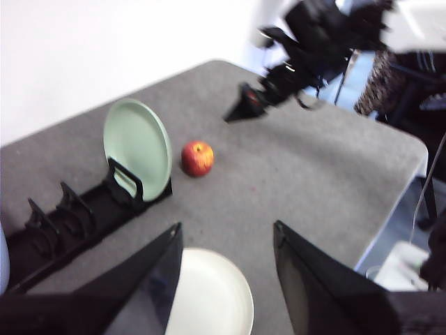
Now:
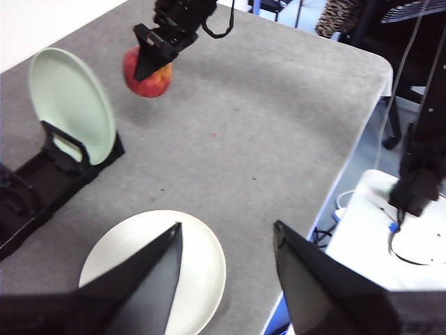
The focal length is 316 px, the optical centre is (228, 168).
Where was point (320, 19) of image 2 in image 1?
[360, 99]
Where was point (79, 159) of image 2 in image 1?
[133, 194]
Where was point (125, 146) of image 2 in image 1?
[173, 188]
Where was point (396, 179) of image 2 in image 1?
[427, 253]
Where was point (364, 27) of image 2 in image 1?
[402, 111]
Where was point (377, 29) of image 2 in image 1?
[415, 114]
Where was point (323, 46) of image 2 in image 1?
[362, 124]
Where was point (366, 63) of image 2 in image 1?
[402, 143]
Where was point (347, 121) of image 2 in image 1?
[381, 193]
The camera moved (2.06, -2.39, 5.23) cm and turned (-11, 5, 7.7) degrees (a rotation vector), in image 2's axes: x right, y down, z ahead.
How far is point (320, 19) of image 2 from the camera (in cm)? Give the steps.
Match in image 1: (360, 99)
Lens distortion: small
Corrected for the turn = (360, 99) rotated by (11, -5, -7.7) degrees = (322, 19)
Parallax in x = 322 - 320 = 2 px, too small to triangulate
Estimated depth ~ 150.1 cm
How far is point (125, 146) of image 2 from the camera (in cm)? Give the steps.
Match in image 1: (173, 188)
Lens distortion: small
Corrected for the turn = (173, 188) rotated by (11, -5, -7.7) degrees = (143, 136)
Parallax in x = 143 - 125 = 18 px
Pixels from centre = 143 - 228 = -85 px
Depth = (focal length * move right - pixels from centre * move ahead) / parallax = (316 * 2.06 - (-85) * 5.23) / 18 = (650.96 - (-444.55)) / 18 = 1095.51 / 18 = 60.9 cm
